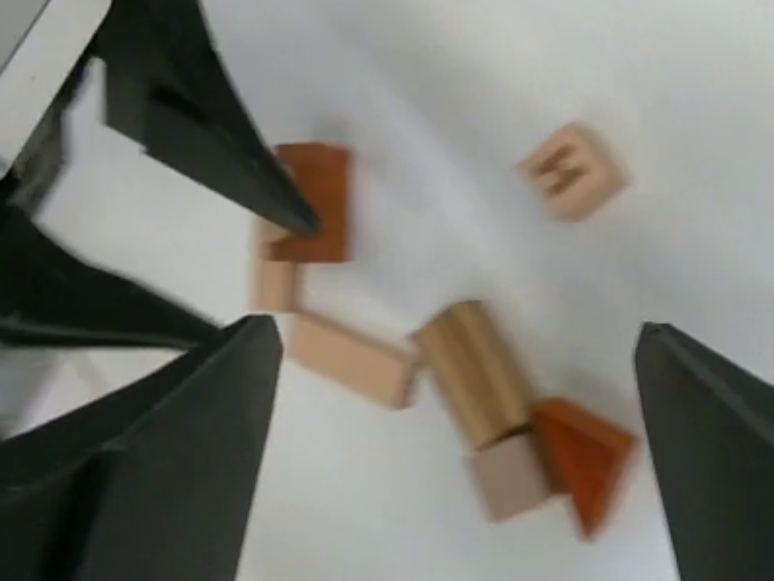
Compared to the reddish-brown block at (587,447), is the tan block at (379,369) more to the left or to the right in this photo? Left.
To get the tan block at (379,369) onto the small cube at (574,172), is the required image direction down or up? Up.
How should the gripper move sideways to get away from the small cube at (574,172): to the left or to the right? Left.
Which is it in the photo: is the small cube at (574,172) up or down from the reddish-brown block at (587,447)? Up.
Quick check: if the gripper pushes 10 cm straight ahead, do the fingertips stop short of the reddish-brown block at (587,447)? No.
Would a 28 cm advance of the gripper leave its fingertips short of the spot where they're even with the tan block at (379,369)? No.
